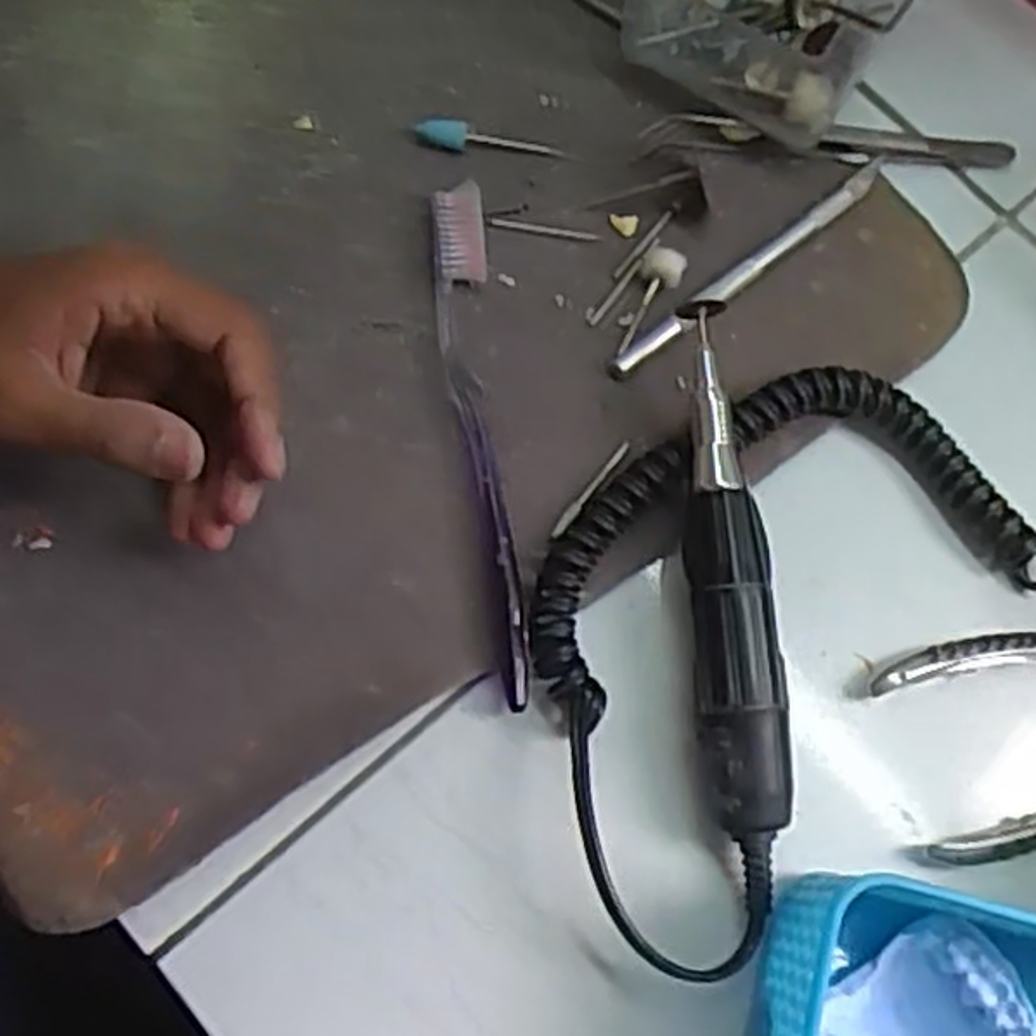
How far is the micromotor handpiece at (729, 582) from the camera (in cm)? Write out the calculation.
Edges: (714, 304), (756, 864)
Actual size across the view ~ 18.3 cm
Apparent size = sqrt((756 - 714)**2 + (864 - 304)**2) = 562 px
Focal length ~ 1110 px
Distance = focal length * actual size / apparent size = 1110 * 18.3 / 562 = 36.1 cm
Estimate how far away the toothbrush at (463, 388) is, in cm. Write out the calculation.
Edges: (450, 187), (507, 703)
Actual size across the view ~ 17.8 cm
Apparent size = sqrt((507 - 450)**2 + (703 - 187)**2) = 519 px
Distance = focal length * actual size / apparent size = 1110 * 17.8 / 519 = 38.1 cm
